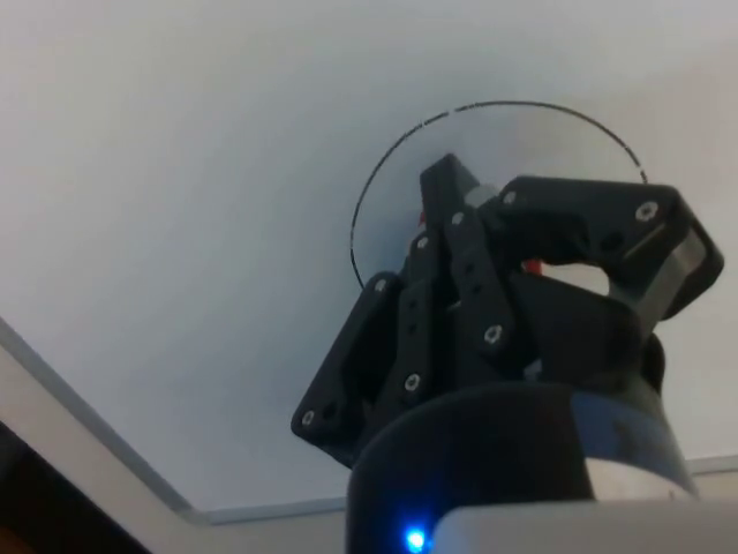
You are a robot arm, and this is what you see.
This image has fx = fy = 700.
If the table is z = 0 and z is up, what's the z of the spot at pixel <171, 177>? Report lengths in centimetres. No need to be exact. 0 centimeters
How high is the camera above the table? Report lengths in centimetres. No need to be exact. 24 centimeters
